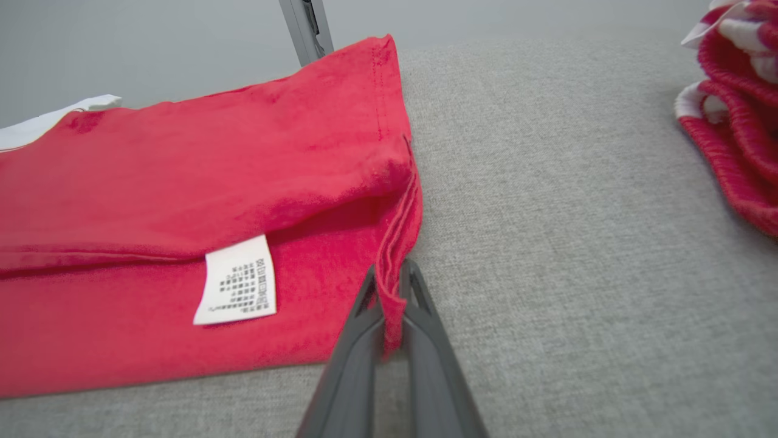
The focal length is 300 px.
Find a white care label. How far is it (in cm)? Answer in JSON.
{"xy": [239, 294], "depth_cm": 10.6}
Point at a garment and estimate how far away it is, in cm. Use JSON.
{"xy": [274, 159], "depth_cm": 15.6}
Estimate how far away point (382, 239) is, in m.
0.104
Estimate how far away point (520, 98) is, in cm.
17.8
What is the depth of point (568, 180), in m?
0.130
